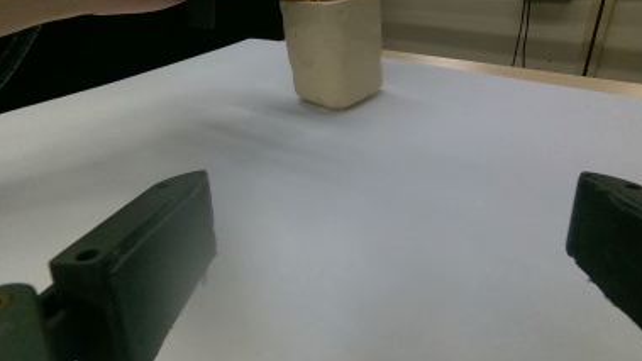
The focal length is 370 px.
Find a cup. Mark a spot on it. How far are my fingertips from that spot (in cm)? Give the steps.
Where the fingertips would meet: pixel (385, 180), depth ≈ 11.2 cm
Cup: pixel (334, 26), depth ≈ 33.8 cm
Ahead = object depth − fingertip depth = 33.8 − 11.2 = 22.6 cm
Right of the fingertips ≈ -2.9 cm
Down from the fingertips ≈ -12.8 cm
Total distance = √(ahead² + right² + down²) = √(22.6² + (-2.9)² + (-12.8)²) = 26.1 cm
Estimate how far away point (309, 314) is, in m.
0.186
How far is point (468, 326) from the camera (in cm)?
17.3
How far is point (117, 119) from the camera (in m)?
0.419
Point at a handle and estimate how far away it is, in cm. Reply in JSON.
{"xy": [204, 2], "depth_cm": 33.7}
